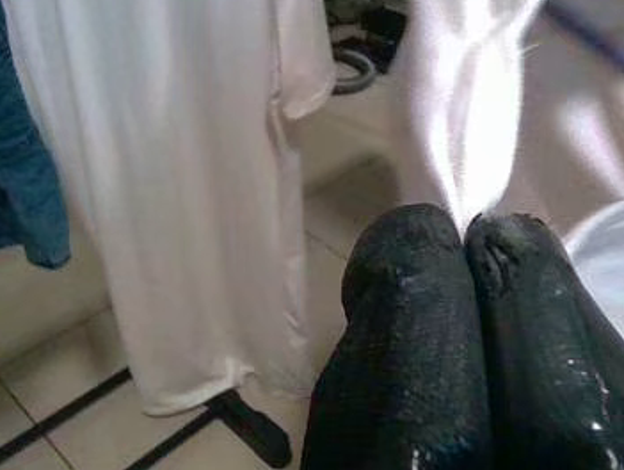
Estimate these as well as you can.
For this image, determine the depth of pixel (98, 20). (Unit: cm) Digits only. 68.4
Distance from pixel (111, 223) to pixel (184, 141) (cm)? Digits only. 12.8
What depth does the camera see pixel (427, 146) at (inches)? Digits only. 4.1
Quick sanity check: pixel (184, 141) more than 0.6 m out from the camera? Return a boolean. true
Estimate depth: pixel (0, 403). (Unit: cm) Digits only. 106.8
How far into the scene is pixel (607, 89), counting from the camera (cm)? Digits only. 17.0
